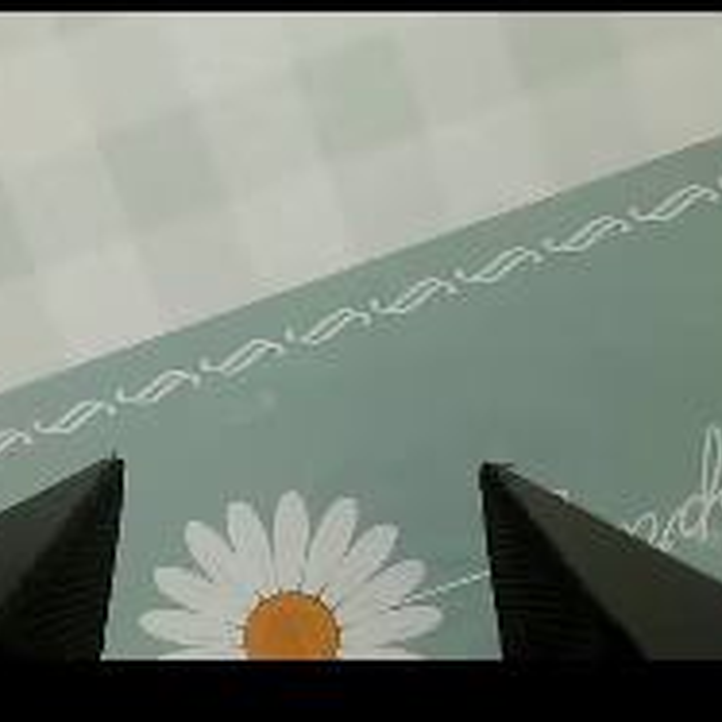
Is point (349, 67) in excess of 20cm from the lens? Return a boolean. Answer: true
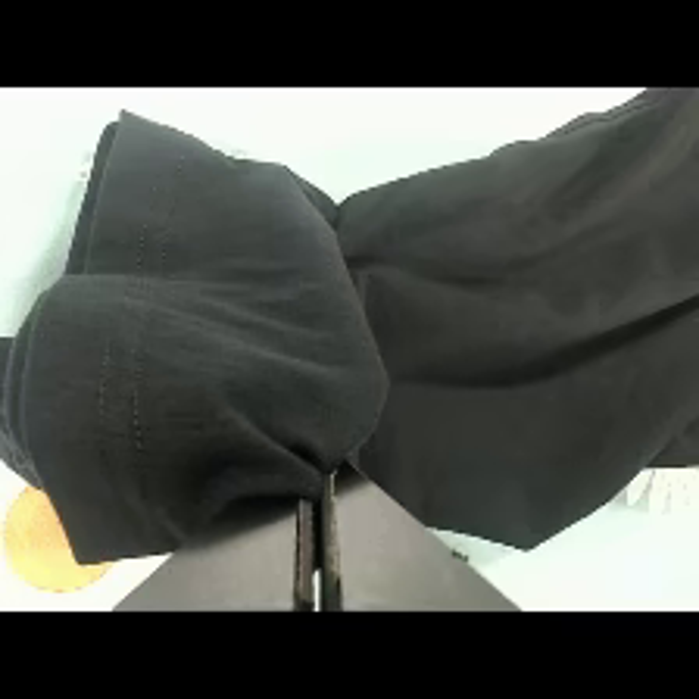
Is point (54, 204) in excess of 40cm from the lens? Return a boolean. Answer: false
